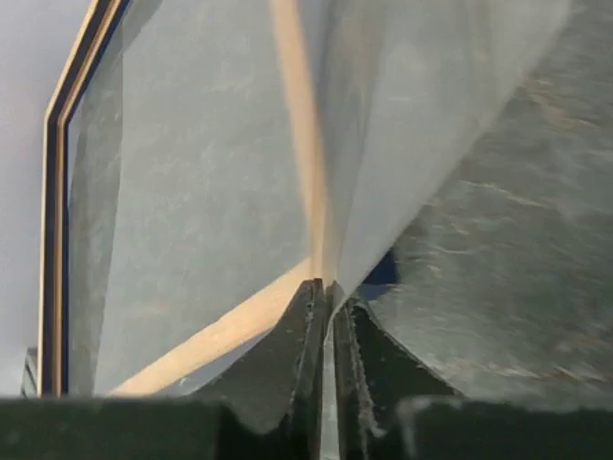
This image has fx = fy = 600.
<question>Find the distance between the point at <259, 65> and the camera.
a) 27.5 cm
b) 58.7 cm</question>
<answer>a</answer>
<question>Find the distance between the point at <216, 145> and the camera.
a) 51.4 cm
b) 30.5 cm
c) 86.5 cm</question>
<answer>b</answer>
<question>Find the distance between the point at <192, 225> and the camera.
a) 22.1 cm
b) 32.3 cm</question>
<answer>b</answer>
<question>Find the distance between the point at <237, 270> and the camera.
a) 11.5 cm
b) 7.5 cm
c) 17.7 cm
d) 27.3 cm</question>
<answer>d</answer>
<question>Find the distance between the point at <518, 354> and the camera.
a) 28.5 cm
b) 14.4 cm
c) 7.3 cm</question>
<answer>b</answer>
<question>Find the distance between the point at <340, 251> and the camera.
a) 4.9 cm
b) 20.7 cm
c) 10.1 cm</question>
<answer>b</answer>
